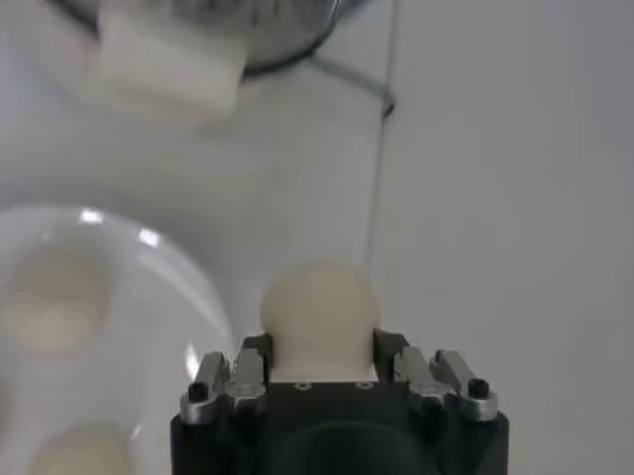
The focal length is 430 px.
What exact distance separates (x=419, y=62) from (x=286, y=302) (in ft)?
1.615

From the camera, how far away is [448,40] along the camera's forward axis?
62.3cm

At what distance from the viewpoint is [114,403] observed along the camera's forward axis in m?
0.376

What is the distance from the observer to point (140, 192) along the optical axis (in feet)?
1.332

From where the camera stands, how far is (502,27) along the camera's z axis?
687 mm

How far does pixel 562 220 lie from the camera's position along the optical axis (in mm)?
723

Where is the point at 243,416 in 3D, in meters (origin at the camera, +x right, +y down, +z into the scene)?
(-0.025, 0.061, 0.143)

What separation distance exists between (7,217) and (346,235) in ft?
1.132

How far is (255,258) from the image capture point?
46.1 centimetres

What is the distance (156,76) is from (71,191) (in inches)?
7.74

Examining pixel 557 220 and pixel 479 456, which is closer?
pixel 479 456

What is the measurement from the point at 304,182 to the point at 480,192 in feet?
0.978

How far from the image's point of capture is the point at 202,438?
13.4cm

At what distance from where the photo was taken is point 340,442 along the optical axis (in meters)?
0.130

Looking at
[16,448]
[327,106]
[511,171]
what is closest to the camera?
[16,448]

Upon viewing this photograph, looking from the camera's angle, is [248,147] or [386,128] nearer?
[248,147]

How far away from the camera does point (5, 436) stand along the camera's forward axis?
1.093 ft

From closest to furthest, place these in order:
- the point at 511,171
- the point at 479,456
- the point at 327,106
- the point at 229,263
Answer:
the point at 479,456 < the point at 229,263 < the point at 327,106 < the point at 511,171

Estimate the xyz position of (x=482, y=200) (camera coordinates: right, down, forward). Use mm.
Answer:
(247, -55, 645)

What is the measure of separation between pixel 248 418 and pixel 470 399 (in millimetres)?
78

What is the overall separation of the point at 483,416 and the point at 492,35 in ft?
2.249

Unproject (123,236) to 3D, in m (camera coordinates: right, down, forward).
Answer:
(-0.175, -0.001, 0.378)

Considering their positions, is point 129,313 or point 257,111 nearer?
point 129,313
